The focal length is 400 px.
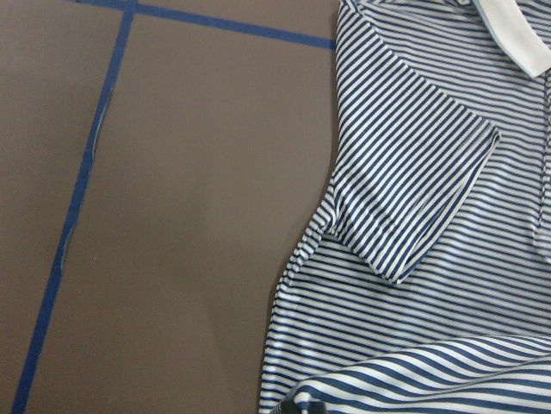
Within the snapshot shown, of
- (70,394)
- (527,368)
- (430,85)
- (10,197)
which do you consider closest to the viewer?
(527,368)

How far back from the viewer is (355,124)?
13.78 inches

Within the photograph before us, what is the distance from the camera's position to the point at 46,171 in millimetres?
334

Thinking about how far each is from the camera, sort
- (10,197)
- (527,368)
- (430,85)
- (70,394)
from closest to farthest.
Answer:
(527,368) < (70,394) < (10,197) < (430,85)

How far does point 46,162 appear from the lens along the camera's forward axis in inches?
13.20

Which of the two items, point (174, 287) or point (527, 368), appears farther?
point (174, 287)

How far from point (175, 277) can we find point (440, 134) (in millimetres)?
257

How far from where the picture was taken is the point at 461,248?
0.333 meters

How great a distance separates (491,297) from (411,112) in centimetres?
17.0

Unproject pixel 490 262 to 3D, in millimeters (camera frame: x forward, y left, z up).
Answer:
(334, -179, -44)

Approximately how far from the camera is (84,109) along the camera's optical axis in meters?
0.346

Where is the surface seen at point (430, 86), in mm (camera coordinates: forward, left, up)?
(359, -138, 110)

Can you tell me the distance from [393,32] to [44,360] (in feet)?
1.328

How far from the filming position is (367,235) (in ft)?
1.082

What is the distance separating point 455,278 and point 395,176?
0.097 m

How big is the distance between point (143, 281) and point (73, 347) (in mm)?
71

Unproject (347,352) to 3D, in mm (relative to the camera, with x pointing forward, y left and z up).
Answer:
(317, -57, -113)

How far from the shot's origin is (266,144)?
34.7 centimetres

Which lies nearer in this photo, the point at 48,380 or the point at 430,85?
the point at 48,380

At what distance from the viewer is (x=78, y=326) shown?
313mm

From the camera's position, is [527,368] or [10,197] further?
[10,197]

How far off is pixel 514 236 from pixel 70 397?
38.0cm

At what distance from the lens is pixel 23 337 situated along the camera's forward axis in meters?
0.310
